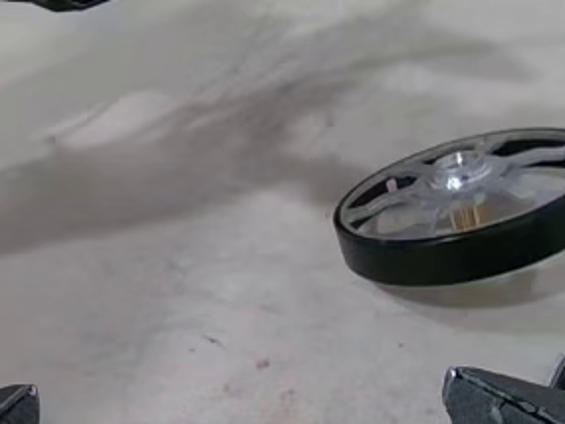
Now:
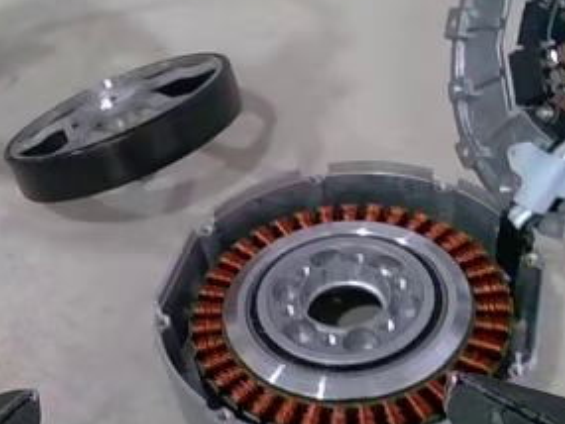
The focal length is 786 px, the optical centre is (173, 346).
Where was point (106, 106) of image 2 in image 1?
[454, 185]
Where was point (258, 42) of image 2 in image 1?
out of view
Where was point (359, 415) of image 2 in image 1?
out of view
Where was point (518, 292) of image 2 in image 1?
out of view
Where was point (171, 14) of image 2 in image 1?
[512, 64]
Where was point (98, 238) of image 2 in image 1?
[423, 323]
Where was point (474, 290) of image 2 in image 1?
out of view
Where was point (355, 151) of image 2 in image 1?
out of view
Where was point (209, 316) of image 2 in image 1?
out of view
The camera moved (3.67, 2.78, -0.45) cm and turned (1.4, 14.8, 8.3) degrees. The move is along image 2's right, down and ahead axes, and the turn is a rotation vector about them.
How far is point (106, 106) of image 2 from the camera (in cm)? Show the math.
Match in image 1: (454, 185)
Lens distortion: small
Corrected for the turn = (454, 185) rotated by (-1.4, -14.8, -8.3) degrees = (217, 190)
Shift in x = 217 − 106 = 111 px
Pixels from centre = 217 − 173 = 44 px
Depth = (focal length × move right − pixels from centre × move ahead) ÷ shift = (786 × 3.67 − 44 × (-0.45)) ÷ 111 = (2884.62 − (-19.8)) ÷ 111 = 2904.42 ÷ 111 = 26.2 cm
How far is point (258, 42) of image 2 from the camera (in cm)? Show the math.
Match in image 1: out of view, so can't triangulate
Depth ≈ 31.7 cm
